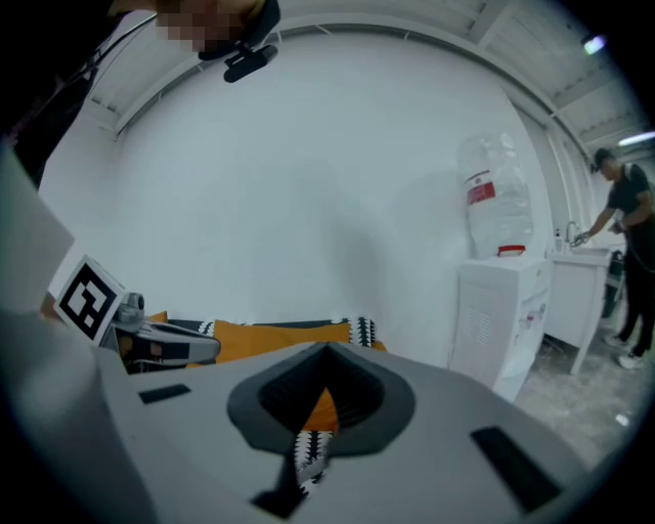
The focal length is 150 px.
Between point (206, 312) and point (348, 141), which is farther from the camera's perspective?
point (206, 312)

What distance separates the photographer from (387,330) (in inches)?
24.99

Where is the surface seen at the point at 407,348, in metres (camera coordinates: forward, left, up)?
(0.634, -0.383, -0.396)

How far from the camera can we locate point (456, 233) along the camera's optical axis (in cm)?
58.9

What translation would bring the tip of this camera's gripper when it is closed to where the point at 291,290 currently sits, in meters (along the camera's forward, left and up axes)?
(0.541, 0.146, -0.055)

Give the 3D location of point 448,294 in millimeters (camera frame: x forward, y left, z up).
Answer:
(607, -567, -137)

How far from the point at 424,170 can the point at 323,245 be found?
22.96 inches

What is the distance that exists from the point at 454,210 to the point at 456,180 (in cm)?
16.2

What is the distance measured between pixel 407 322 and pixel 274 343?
56.2 cm

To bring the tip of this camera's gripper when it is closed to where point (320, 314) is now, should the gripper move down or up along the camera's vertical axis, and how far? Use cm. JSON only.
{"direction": "down", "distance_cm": 16.1}

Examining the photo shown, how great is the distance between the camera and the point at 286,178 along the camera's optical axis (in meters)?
0.618

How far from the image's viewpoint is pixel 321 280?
63.7 centimetres

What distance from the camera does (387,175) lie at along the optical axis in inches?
23.40

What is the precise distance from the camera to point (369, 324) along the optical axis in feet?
2.002

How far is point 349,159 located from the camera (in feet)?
1.962

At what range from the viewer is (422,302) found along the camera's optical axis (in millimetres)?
618

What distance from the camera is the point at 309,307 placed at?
25.47 inches

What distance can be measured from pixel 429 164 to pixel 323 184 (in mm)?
514

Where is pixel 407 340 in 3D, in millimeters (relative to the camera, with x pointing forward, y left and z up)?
(631, -376, -351)

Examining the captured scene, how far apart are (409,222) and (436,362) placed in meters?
0.725

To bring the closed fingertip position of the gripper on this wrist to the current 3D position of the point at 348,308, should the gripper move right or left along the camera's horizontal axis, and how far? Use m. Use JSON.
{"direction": "right", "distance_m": 0.098}

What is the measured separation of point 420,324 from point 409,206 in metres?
0.534

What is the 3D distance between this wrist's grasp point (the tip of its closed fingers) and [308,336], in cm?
45.9

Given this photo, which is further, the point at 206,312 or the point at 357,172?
the point at 206,312
